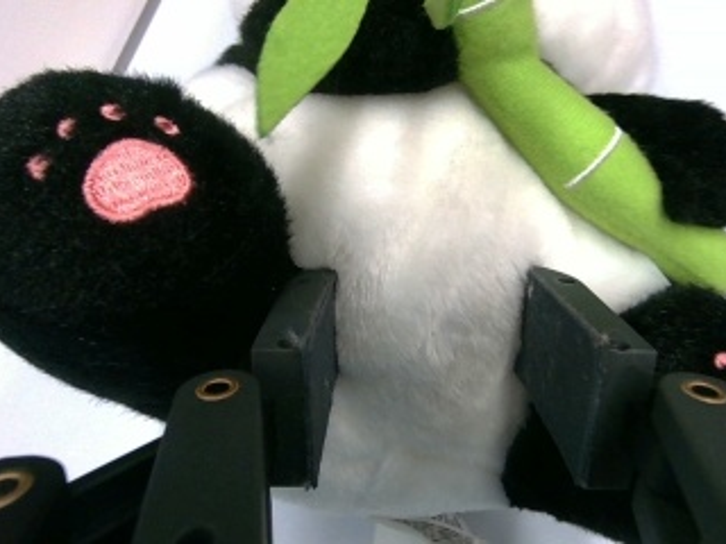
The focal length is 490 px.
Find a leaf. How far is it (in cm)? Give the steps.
Pixel: (314, 28)
Opposite edges: (268, 34), (323, 75)
Span in pixels = sqrt((323 - 268)^2 + (75 - 34)^2) = 69 px
Real span: about 1.2 cm
Distance from the camera = focal length * real span / span in pixels = 490 * 1.2 / 69 = 8.5 cm
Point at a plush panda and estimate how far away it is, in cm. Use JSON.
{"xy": [130, 221], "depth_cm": 7.0}
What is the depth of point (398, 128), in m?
0.097
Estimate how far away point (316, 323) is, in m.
0.076
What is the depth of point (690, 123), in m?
0.097
